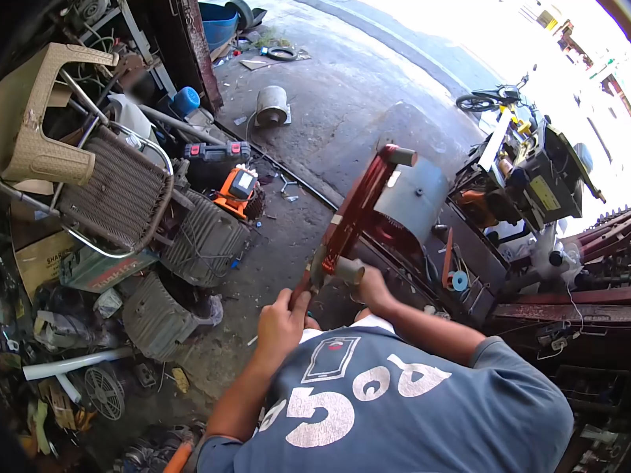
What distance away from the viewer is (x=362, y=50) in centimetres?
228.2

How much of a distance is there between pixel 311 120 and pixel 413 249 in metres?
1.194

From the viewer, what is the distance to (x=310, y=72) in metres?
1.883

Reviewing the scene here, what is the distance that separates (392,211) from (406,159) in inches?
15.72

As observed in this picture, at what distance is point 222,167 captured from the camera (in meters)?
1.225

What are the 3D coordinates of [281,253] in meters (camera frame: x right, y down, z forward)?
(-0.202, 0.101, 1.434)

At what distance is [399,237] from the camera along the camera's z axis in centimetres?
108.9

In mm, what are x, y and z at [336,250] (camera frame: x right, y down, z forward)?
(39, 25, 453)

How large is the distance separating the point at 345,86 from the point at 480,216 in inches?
63.60

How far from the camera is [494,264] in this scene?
1.117 metres

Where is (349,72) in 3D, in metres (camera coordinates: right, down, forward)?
(0.322, -1.703, 2.084)

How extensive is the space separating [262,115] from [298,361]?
1.550 metres

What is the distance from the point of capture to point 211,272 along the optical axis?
105.0 centimetres

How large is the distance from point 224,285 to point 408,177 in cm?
115.2

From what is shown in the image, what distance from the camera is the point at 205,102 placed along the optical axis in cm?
142.5

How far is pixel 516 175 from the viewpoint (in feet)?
2.813

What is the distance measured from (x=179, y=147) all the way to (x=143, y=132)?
447 mm

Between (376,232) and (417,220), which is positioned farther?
(376,232)

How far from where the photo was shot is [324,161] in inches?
61.45
